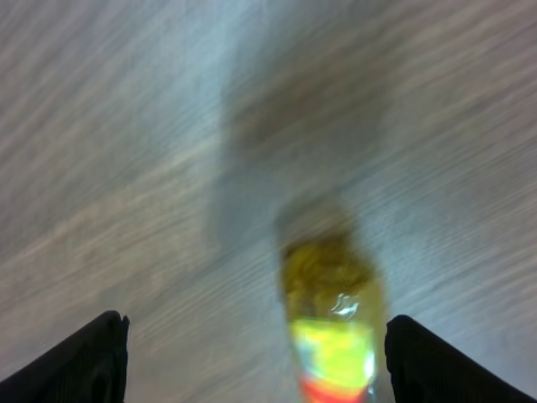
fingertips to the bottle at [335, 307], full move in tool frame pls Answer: 37 millimeters right, 65 millimeters down, 85 millimeters forward.
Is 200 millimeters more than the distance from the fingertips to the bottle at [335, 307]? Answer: Yes.
